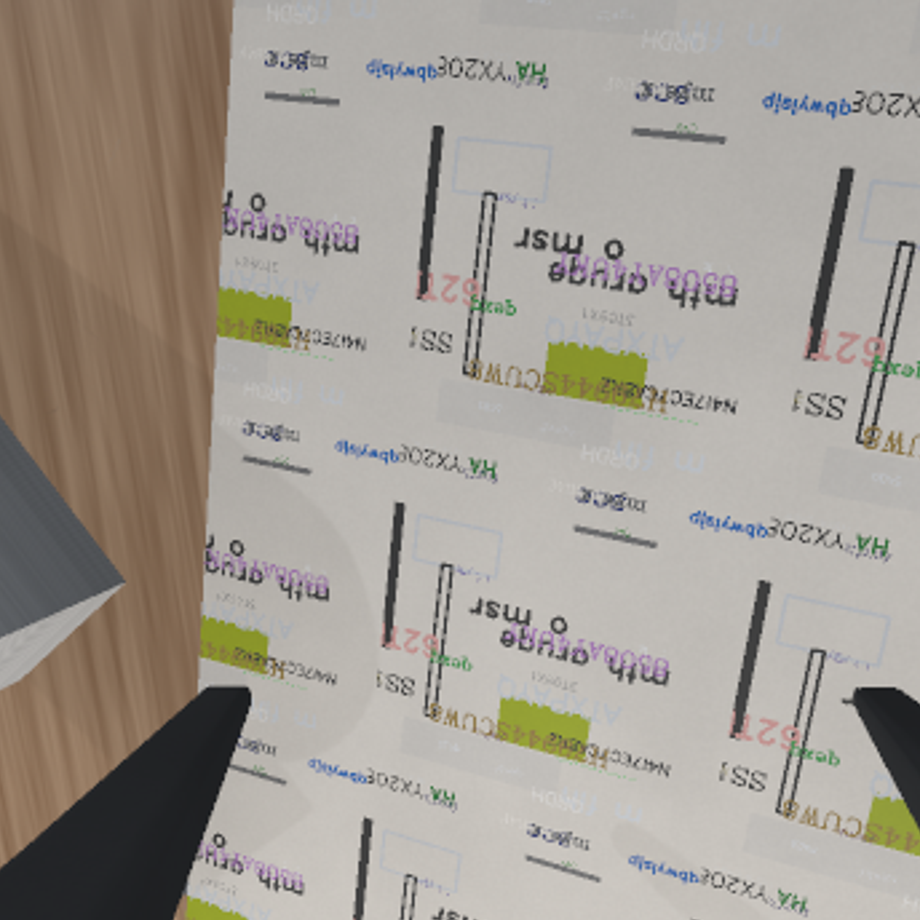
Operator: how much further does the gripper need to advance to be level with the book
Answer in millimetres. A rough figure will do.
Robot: Approx. 24 mm
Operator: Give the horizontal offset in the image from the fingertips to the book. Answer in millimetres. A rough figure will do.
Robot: Right by 18 mm
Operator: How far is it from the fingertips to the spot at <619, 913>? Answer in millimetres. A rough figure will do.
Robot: Approx. 58 mm
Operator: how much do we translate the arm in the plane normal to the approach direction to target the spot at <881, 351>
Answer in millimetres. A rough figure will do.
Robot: Right by 49 mm, then up by 48 mm
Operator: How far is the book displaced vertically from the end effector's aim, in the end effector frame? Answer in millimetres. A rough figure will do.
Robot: Up by 30 mm
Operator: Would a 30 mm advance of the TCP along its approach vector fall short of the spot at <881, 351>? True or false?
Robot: False
